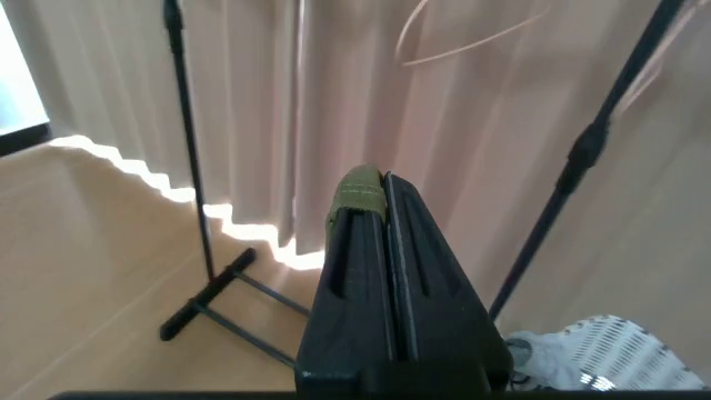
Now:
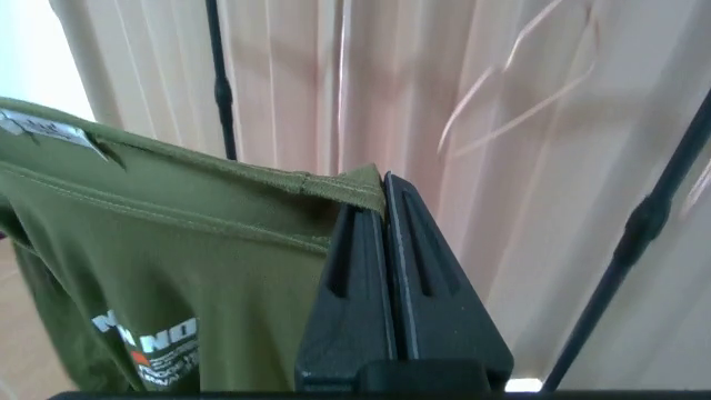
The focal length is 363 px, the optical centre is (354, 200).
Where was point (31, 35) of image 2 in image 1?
out of view
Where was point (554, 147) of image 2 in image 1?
[508, 97]
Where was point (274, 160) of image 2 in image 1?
[229, 104]
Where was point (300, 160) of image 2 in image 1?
[256, 105]
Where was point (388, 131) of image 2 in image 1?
[348, 76]
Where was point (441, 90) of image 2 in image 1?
[403, 33]
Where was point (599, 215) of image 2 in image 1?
[544, 165]
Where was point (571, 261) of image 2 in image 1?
[516, 211]
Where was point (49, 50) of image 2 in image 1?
out of view
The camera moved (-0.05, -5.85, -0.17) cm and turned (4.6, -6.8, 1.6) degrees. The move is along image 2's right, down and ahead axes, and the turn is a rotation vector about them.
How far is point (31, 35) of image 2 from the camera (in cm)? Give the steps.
Match in image 1: out of view, so can't triangulate
Depth ≈ 124.4 cm
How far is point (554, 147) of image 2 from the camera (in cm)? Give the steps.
Match in image 1: (508, 97)
Lens distortion: small
Without the rotation = (508, 97) rotated by (-4.6, 6.8, -1.6) degrees = (555, 118)
Parallax in y = 118 - 147 = -29 px
Pixels from centre = 118 - 200 = -82 px
Depth = (focal length · move down - pixels from centre · move ahead) / parallax = (363 · (-5.85) - (-82) · (-0.17)) / (-29) = (-2123.55 - 13.94) / (-29) = -2137.49 / (-29) = 73.7 cm
